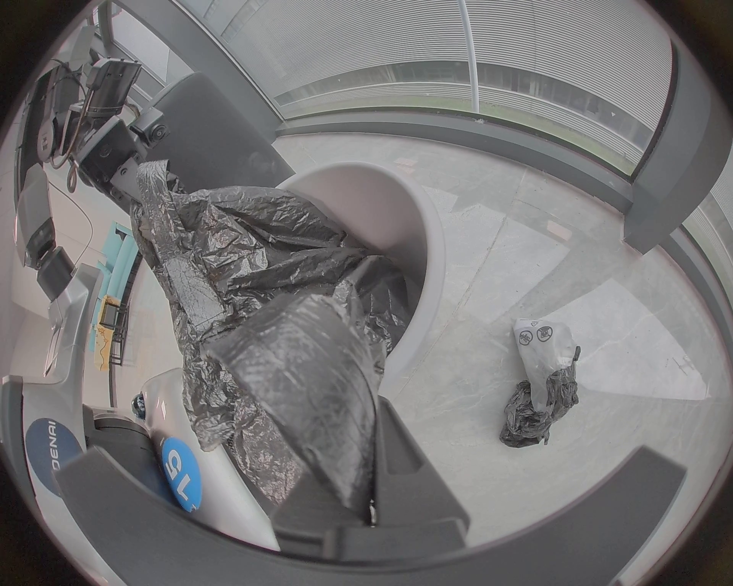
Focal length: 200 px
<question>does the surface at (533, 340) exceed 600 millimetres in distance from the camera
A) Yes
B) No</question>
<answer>B)</answer>
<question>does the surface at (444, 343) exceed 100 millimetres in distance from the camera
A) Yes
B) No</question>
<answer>A)</answer>
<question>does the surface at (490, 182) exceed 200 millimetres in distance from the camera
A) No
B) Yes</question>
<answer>B)</answer>
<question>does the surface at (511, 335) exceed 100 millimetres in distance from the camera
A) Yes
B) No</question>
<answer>A)</answer>
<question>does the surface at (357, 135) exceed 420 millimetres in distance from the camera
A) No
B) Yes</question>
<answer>B)</answer>
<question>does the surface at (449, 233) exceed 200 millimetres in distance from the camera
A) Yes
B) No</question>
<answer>A)</answer>
